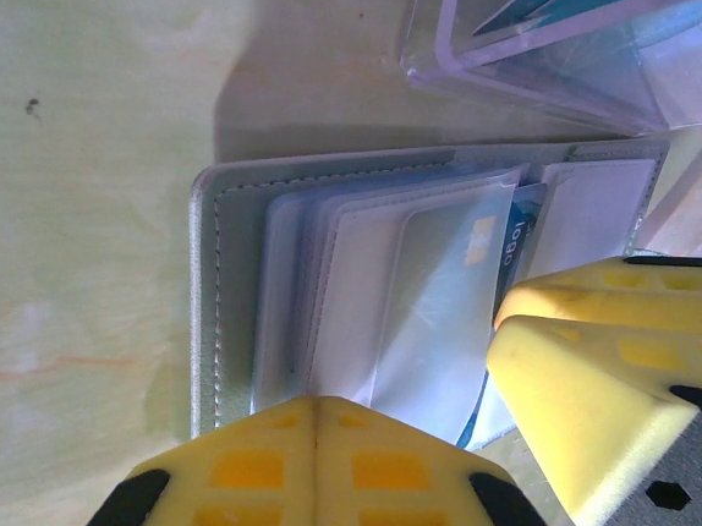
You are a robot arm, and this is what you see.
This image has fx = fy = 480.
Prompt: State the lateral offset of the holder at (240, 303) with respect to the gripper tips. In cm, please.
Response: 1.3 left

